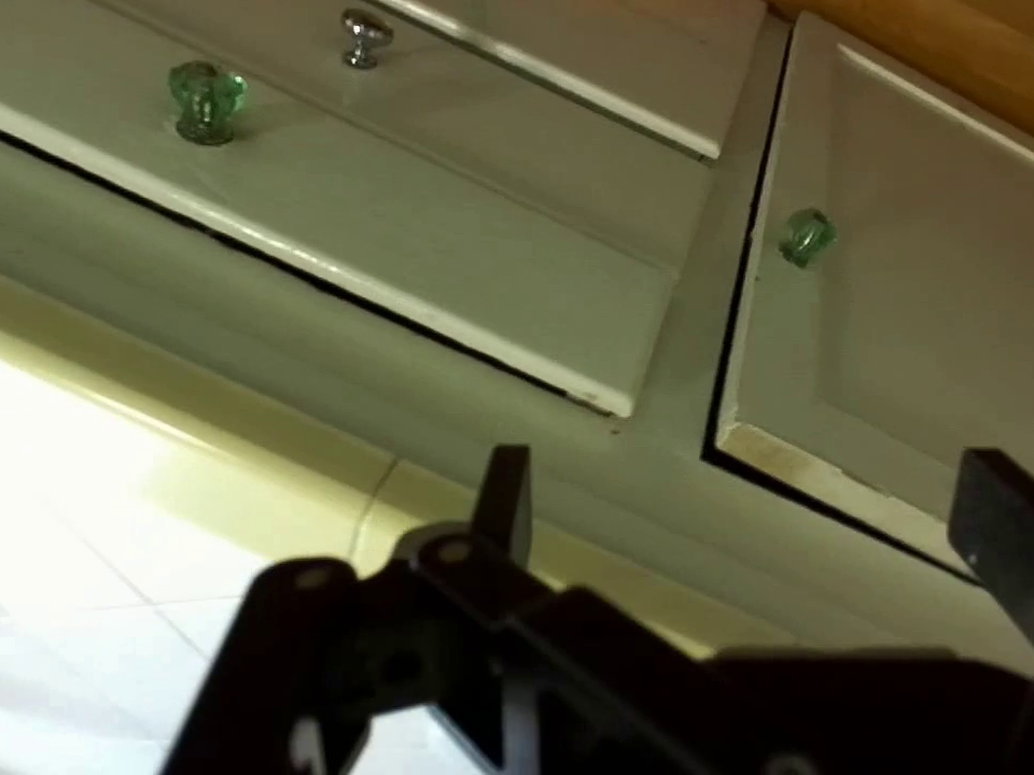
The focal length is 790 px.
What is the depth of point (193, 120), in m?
0.349
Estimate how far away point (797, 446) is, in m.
0.351
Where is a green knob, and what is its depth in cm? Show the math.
Position in the image: (809, 237)
Edge pixels: (782, 256), (825, 215)
Size in the image = √((825 − 782)² + (256 − 215)²) = 59 px
Real size ≈ 3.4 cm
Depth = focal length × real size ÷ size in the image = 790 × 3.4 ÷ 59 = 45.5 cm
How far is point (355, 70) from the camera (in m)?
0.454
